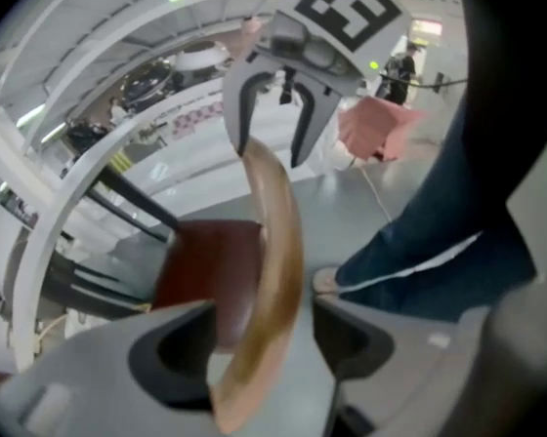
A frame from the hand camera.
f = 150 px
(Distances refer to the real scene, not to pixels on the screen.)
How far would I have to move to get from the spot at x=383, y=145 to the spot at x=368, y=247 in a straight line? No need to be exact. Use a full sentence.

A string stretched from the spot at x=383, y=145 to the spot at x=368, y=247 would measure 118 cm.

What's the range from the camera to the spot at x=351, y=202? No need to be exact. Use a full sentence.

The camera's distance to the spot at x=351, y=202 comes out to 93 cm.

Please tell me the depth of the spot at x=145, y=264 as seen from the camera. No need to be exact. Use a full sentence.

Along the camera's viewing axis, the spot at x=145, y=264 is 84 cm out.

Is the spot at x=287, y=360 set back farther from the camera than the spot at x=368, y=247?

Yes.

